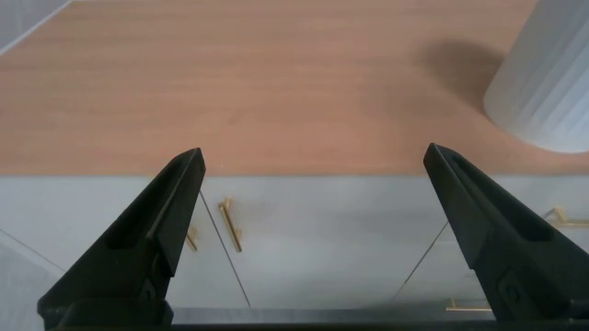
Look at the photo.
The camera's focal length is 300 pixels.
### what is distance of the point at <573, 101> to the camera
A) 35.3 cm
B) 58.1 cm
A)

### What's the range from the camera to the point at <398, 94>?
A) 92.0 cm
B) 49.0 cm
B)

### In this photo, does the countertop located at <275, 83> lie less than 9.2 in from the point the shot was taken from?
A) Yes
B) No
B)

